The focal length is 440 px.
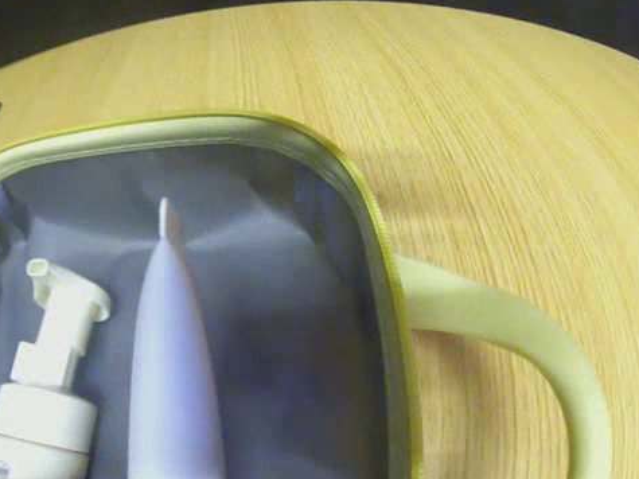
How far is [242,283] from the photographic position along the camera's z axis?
19.7 cm

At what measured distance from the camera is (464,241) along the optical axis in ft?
0.742

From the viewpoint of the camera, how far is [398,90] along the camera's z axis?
30.2cm

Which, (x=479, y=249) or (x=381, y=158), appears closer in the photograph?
(x=479, y=249)

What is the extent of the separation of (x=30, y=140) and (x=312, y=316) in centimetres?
16.0

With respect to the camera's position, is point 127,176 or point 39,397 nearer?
point 39,397

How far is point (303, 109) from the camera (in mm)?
289

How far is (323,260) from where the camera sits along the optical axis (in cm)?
20.1

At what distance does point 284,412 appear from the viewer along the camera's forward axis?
0.162m

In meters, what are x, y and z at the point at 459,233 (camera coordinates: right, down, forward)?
(0.077, -0.007, 0.229)

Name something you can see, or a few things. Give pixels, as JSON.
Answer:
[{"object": "light wood-grain table", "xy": [581, 145]}]

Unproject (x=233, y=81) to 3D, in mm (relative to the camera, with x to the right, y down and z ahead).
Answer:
(-55, -140, 313)

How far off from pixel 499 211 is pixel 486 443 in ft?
0.456

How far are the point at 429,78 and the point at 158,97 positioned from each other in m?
0.209

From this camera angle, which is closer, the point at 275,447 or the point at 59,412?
the point at 59,412

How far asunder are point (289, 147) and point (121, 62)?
282 millimetres

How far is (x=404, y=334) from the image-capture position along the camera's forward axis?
0.121 metres

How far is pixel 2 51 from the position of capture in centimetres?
36.6
